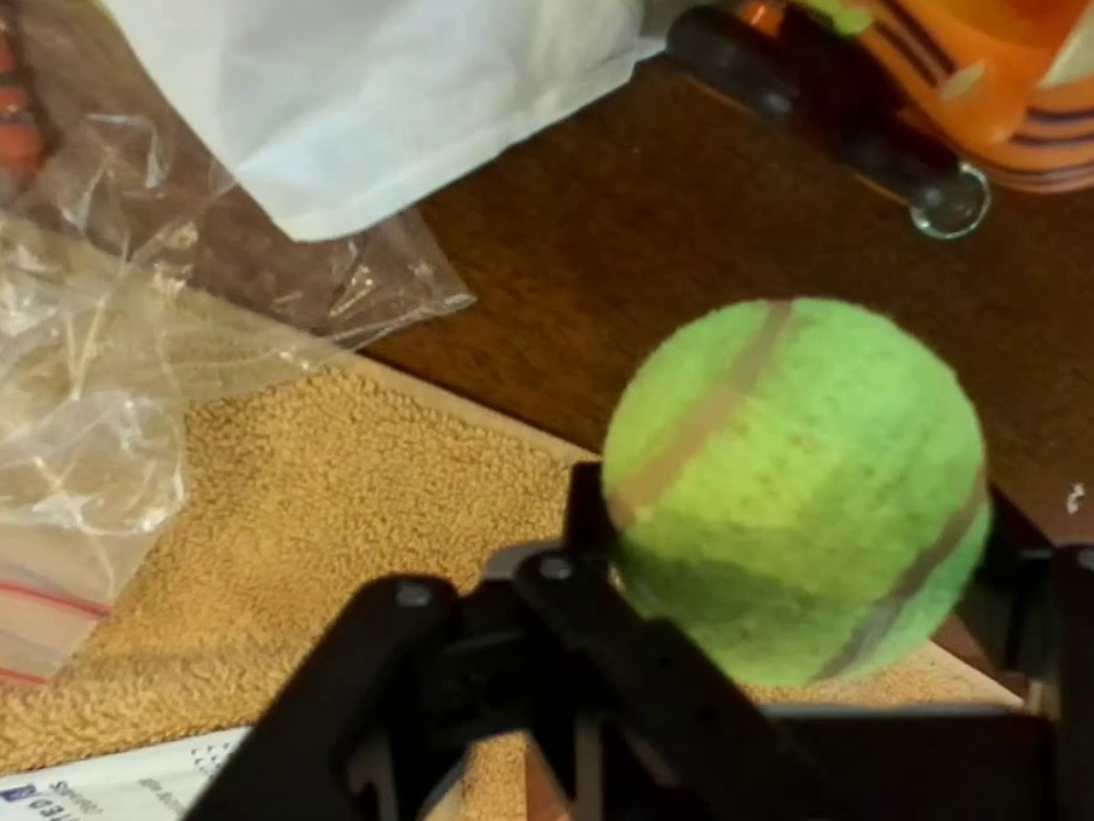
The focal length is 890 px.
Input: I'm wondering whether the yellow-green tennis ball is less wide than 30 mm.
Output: no
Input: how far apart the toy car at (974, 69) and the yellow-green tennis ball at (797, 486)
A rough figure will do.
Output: approx. 77 mm
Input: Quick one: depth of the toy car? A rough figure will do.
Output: approx. 144 mm
